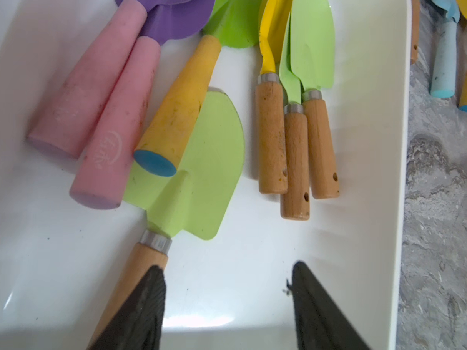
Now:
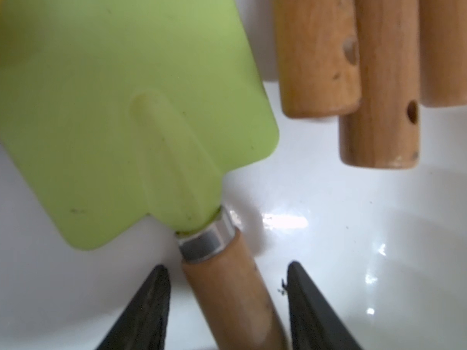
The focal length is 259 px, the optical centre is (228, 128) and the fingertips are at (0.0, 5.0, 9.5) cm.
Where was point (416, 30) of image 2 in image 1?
[307, 167]
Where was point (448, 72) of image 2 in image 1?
[320, 185]
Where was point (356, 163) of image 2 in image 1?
[286, 215]
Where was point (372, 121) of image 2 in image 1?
[292, 198]
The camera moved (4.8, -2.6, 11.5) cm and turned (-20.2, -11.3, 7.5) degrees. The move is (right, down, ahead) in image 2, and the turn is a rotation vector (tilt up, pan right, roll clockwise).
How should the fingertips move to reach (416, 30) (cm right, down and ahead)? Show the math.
In image 1: (307, 167)
Lens distortion: small
Without the rotation = (307, 167) rotated by (20.2, 11.3, -7.5) degrees = (368, 58)
Shift in x = 368 - 416 = -48 px
Pixels from centre = 368 - 228 = 140 px
Depth = (focal length · move right - pixels from centre · move ahead) / shift = (259 · 4.8 - 140 · 11.5) / (-48) = (1243.2 - 1610) / (-48) = -366.8 / (-48) = 7.6 cm
Right of the camera = (x - centre x) · depth / focal length = (416 - 228) · 7.6 / 259 = 5.5 cm
Down from the camera = (y - centre y) · depth / focal length = (30 - 128) · 7.6 / 259 = -2.9 cm
From the fingertips = (right, down, depth) - fingertips = (5.5, -2.9, 7.6) - (0.0, 5.0, 9.5) = (5.5, -7.9, -1.9) cm
Would the fingertips close on that exact spot? no
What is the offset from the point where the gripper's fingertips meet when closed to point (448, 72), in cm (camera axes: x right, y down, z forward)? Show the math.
In image 1: (320, 185)
Lens distortion: small
Without the rotation = (320, 185) rotated by (20.2, 11.3, -7.5) degrees = (383, 76)
Shift in x = 383 - 448 = -65 px
Pixels from centre = 383 - 228 = 155 px
Depth = (focal length · move right - pixels from centre · move ahead) / shift = (259 · 4.8 - 155 · 11.5) / (-65) = (1243.2 - 1782.5) / (-65) = -539.3 / (-65) = 8.3 cm
Right of the camera = (x - centre x) · depth / focal length = (448 - 228) · 8.3 / 259 = 7.1 cm
Down from the camera = (y - centre y) · depth / focal length = (72 - 128) · 8.3 / 259 = -1.8 cm
From the fingertips = (right, down, depth) - fingertips = (7.1, -1.8, 8.3) - (0.0, 5.0, 9.5) = (7.1, -6.8, -1.2) cm
Would the fingertips close on that exact spot? no
